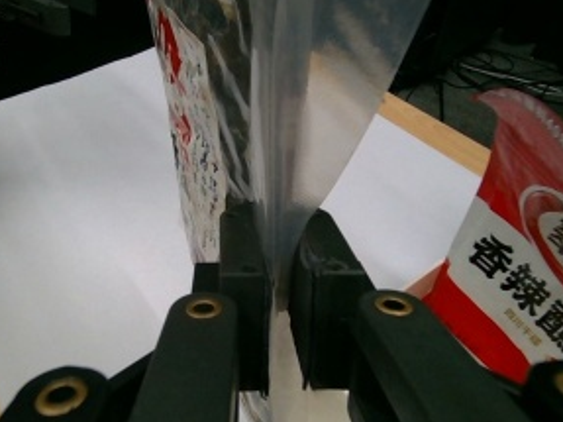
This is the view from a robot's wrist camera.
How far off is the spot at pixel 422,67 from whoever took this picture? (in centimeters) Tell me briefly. The depth of the spot at pixel 422,67 is 174 centimeters.
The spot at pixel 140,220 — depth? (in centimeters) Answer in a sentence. Along the camera's viewing axis, the spot at pixel 140,220 is 43 centimeters out.
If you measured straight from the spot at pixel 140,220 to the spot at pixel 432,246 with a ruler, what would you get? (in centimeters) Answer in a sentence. Taking depth into account, the spot at pixel 140,220 and the spot at pixel 432,246 are 29 centimeters apart.
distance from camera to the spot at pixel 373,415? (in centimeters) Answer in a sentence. The distance from the camera to the spot at pixel 373,415 is 7 centimeters.
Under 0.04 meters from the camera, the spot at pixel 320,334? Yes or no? no
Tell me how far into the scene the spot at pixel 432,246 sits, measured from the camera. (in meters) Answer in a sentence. Measured from the camera, the spot at pixel 432,246 is 0.43 meters away.
